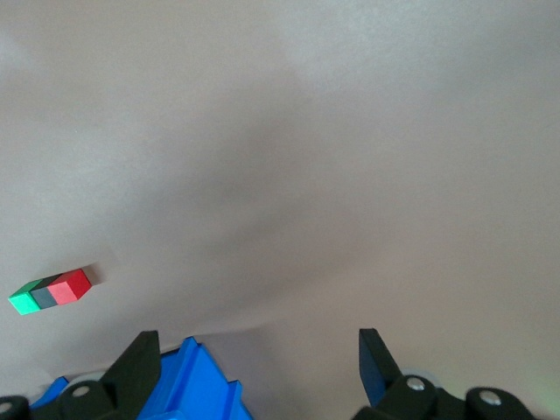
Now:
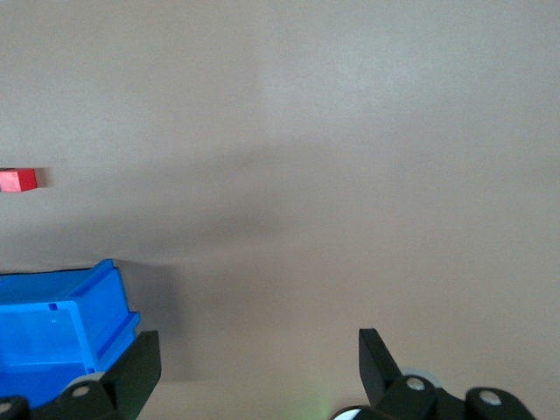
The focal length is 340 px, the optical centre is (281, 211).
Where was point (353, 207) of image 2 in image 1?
[461, 208]
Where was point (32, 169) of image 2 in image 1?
[80, 269]
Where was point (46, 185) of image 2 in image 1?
[100, 280]
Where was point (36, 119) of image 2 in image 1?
[64, 216]
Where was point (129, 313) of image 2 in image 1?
[230, 384]
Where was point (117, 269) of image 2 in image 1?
[202, 345]
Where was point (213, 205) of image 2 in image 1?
[288, 252]
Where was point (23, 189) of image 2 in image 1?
[78, 296]
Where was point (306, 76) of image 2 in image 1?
[363, 65]
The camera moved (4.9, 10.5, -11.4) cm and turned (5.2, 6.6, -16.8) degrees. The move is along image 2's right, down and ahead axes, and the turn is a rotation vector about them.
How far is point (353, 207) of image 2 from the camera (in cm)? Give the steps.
Same point in image 1: (461, 208)
Lens distortion: small
Without the rotation = (461, 208) rotated by (-5.2, -6.6, 16.8) degrees = (405, 282)
Shift in y = 282 − 207 = 75 px
Pixels from centre = 282 − 211 = 71 px
Depth = (focal length × move down − pixels from centre × move ahead) ÷ shift = (340 × 10.5 − 71 × (-11.4)) ÷ 75 = (3570 − (-809.4)) ÷ 75 = 4379.4 ÷ 75 = 58.4 cm
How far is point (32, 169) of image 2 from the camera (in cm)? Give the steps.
Same point in image 1: (80, 269)
Lens distortion: small
Without the rotation = (80, 269) rotated by (-5.2, -6.6, 16.8) degrees = (6, 234)
Shift in y = 234 − 169 = 65 px
Pixels from centre = 234 − 211 = 23 px
Depth = (focal length × move down − pixels from centre × move ahead) ÷ shift = (340 × 10.5 − 23 × (-11.4)) ÷ 65 = (3570 − (-262.2)) ÷ 65 = 3832.2 ÷ 65 = 59.0 cm
